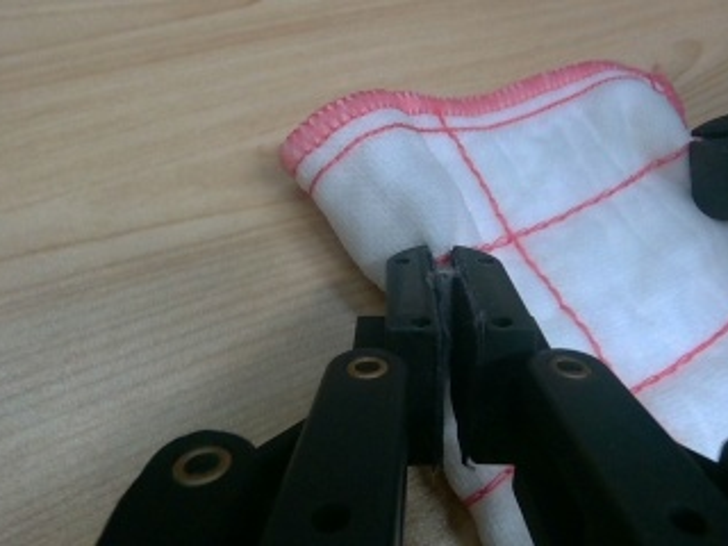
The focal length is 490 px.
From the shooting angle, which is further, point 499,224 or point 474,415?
point 499,224

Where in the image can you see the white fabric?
(581, 192)

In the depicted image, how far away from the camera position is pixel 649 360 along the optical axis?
9.9cm

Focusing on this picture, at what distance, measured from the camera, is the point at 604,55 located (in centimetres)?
17.8

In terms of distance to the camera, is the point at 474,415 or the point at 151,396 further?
the point at 151,396

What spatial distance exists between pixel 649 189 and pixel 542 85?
0.048 m

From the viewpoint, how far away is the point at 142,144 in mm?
123

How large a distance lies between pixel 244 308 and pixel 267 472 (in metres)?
0.052

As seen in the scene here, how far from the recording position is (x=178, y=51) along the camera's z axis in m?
0.139

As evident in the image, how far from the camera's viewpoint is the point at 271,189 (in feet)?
0.407

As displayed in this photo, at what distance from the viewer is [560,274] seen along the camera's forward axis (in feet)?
0.349

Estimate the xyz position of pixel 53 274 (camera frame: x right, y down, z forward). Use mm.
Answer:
(-64, 0, 105)

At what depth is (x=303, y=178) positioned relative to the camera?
107mm

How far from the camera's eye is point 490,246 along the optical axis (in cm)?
10.6

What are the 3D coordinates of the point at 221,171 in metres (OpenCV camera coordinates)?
(-0.035, -0.025, 0.124)

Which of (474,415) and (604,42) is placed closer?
(474,415)

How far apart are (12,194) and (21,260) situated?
0.017 metres
